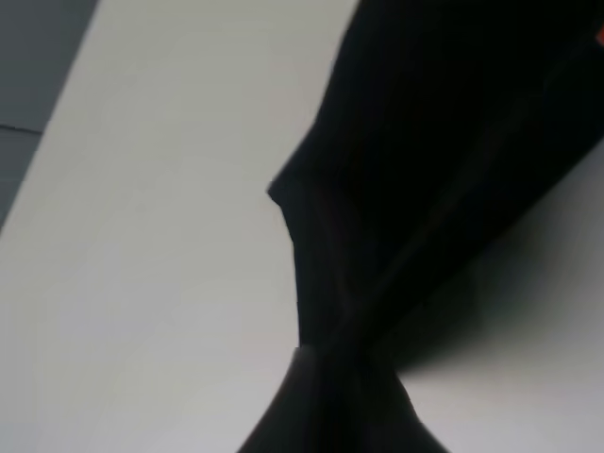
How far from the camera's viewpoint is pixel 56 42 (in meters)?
0.565

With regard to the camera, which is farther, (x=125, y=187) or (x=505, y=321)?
(x=125, y=187)

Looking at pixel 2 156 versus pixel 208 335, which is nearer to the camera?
pixel 208 335

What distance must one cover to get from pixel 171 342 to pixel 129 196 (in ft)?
0.370

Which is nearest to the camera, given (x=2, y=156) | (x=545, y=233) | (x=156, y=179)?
(x=545, y=233)

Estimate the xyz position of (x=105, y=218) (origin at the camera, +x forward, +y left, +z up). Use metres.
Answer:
(0.442, 0.155, 0.009)

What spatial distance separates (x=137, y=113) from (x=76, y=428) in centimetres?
24.9

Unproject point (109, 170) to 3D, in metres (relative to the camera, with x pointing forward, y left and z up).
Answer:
(0.439, 0.151, 0.046)

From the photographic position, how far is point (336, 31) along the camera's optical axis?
350 mm

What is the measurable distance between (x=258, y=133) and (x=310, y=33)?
7.0 cm

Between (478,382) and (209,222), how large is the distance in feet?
0.663

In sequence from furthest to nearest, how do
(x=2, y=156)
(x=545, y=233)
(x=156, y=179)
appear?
(x=2, y=156) > (x=156, y=179) > (x=545, y=233)

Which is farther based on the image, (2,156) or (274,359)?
(2,156)

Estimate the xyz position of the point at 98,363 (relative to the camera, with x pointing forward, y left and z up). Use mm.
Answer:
(443, 160, -103)

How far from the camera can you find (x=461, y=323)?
0.315 metres

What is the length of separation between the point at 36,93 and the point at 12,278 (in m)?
0.203

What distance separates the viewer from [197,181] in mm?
402

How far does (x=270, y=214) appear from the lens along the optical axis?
37.4 cm

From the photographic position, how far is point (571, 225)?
0.958 feet

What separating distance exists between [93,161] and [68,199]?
4.0 cm

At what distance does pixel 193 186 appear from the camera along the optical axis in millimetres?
403

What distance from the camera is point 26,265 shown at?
48.1 cm

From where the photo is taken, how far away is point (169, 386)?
1.351 feet
